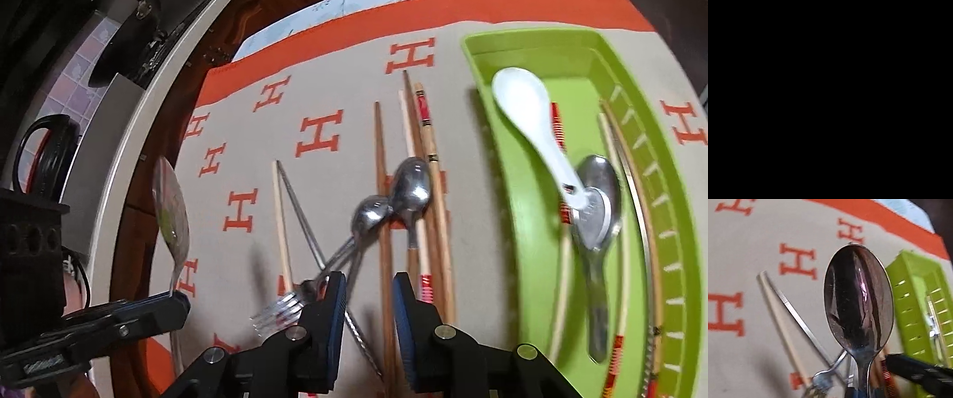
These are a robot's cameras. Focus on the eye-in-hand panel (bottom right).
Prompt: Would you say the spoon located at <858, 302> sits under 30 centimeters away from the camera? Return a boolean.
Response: True

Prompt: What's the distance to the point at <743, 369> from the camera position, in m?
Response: 0.175 meters

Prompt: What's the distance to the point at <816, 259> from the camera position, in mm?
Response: 269 millimeters

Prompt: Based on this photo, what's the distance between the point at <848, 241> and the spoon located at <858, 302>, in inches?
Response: 8.4 inches

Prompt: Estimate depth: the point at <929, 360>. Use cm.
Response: 25.0 centimeters

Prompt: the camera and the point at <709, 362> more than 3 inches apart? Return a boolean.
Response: True

